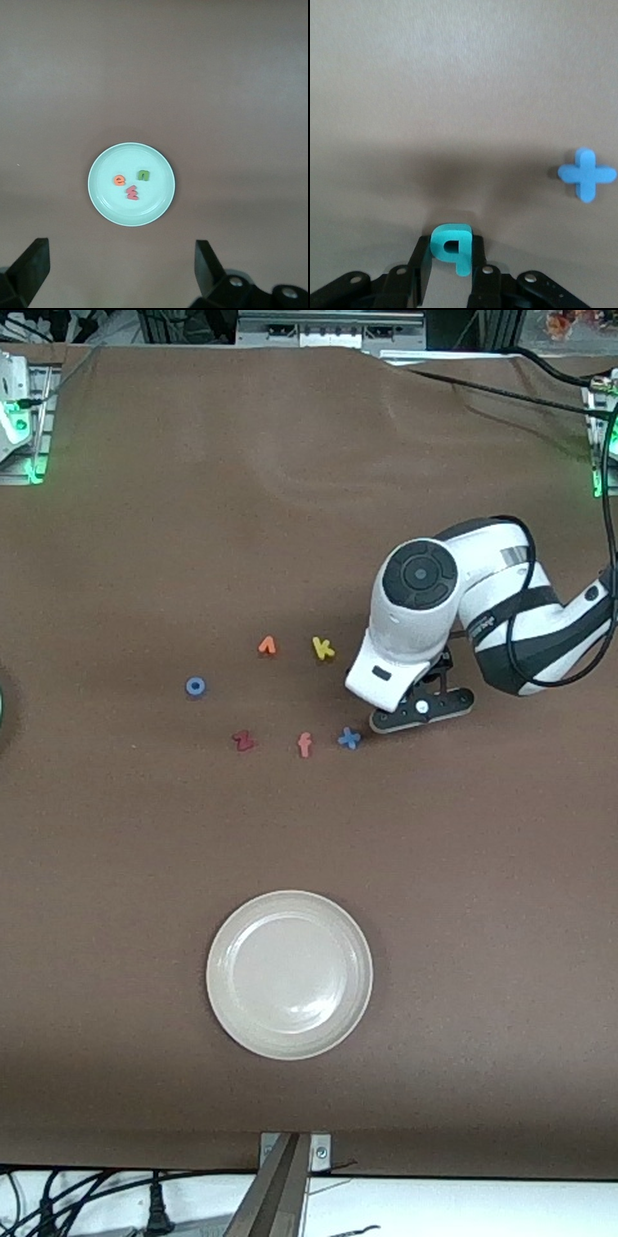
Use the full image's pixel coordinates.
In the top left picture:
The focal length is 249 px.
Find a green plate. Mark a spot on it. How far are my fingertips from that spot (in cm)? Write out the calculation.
Where the fingertips would meet: at (124, 245), depth ~ 16.4 cm
Green plate: at (102, 205), depth ~ 58.6 cm
Forward = object depth - fingertip depth = 58.6 - 16.4 = 42.2 cm
Right of the fingertips ~ -8.0 cm
Down from the fingertips ~ 6.0 cm
Total distance = sqrt(forward**2 + right**2 + down**2) = sqrt(42.2**2 + (-8.0)**2 + 6.0**2) = 43.4 cm
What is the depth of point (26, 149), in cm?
58.2
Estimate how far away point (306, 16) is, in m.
0.52
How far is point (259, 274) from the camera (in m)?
0.62
